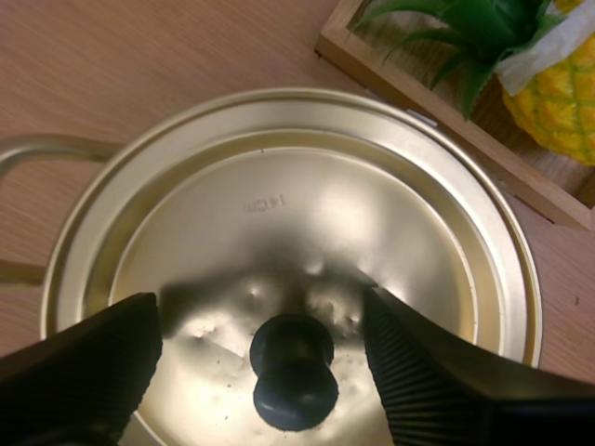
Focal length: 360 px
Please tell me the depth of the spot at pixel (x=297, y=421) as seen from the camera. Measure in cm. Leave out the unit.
10.1

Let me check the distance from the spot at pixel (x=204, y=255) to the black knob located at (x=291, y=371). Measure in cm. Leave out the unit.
5.5

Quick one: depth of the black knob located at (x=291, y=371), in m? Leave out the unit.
0.103

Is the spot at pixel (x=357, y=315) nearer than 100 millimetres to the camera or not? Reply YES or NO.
NO

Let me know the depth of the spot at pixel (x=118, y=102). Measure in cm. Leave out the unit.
17.7

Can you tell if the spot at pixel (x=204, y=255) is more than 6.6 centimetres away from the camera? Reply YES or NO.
YES

